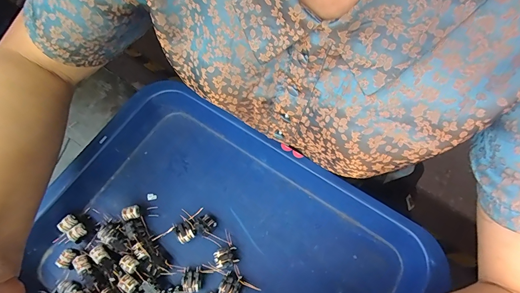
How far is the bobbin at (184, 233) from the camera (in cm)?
34.0
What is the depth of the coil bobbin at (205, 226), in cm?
33.7
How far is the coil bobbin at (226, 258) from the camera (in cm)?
32.6
